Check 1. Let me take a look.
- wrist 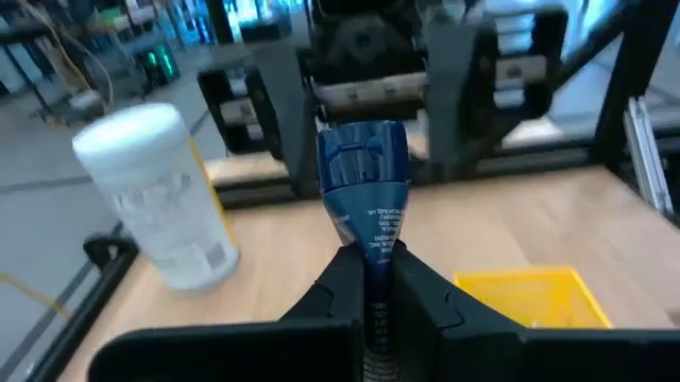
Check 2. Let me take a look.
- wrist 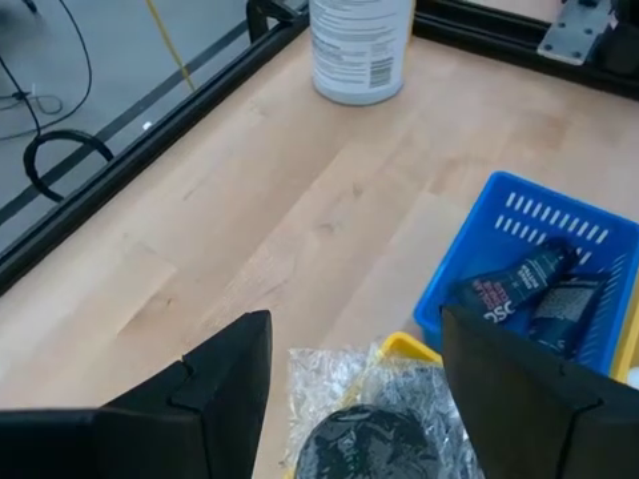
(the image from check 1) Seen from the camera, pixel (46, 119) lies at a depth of 3.80 metres.
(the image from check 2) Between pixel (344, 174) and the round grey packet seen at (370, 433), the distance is 0.26 metres.
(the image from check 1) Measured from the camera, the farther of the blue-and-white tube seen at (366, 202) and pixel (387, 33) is pixel (387, 33).
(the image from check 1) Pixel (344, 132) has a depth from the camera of 0.10 metres.
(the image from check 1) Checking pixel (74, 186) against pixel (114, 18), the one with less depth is pixel (74, 186).
